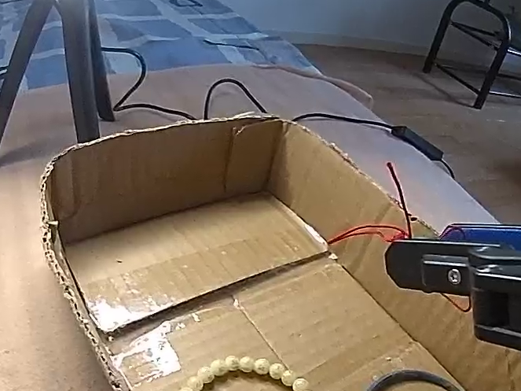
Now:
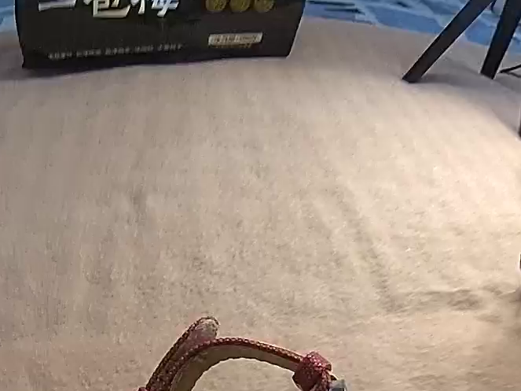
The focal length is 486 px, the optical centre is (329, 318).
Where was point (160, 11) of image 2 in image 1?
out of view
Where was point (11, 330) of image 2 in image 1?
out of view
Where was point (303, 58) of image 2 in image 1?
out of view
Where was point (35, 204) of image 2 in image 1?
out of view
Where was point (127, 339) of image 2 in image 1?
out of view
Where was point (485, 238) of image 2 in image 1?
out of view
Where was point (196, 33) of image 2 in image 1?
out of view
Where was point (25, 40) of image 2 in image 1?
out of view
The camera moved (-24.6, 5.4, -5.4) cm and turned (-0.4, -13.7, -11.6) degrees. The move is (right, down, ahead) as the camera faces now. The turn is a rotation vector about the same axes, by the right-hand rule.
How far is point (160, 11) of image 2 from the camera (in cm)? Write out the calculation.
Same point in image 1: out of view, so can't triangulate
Depth: about 30.4 cm
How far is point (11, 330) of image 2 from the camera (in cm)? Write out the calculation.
Same point in image 1: out of view, so can't triangulate
Depth: about 17.2 cm
